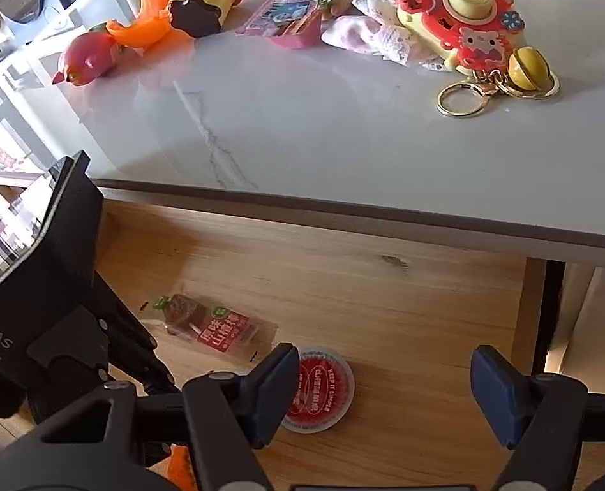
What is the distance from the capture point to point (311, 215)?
0.196 meters

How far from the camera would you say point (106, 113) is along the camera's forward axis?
296 mm

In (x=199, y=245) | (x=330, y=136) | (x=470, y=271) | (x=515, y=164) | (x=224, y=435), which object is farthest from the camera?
(x=199, y=245)

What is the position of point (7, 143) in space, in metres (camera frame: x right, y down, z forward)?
(-0.251, -0.082, 0.340)

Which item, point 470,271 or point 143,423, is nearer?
point 143,423

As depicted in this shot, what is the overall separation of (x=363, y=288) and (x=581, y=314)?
171mm

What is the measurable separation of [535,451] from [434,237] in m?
0.119

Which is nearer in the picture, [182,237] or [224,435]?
[224,435]

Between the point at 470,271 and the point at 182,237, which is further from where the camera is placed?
the point at 182,237

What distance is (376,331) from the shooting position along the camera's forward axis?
0.316m

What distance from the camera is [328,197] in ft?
0.612

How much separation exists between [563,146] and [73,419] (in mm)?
182

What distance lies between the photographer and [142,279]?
0.419m

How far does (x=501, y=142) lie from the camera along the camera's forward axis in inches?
6.87

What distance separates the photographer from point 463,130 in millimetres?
184

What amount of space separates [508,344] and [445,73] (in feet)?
0.568

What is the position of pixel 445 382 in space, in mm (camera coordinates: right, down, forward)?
(88, 87, 281)

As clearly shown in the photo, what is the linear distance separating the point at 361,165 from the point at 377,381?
0.163 m

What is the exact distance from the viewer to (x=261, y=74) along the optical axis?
25.5cm

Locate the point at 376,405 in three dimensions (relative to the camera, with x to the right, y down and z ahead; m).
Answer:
(0.045, 0.102, 0.289)

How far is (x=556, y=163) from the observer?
0.160m

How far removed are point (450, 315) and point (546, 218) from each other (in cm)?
16.4

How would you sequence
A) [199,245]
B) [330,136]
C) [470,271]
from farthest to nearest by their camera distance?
[199,245], [470,271], [330,136]
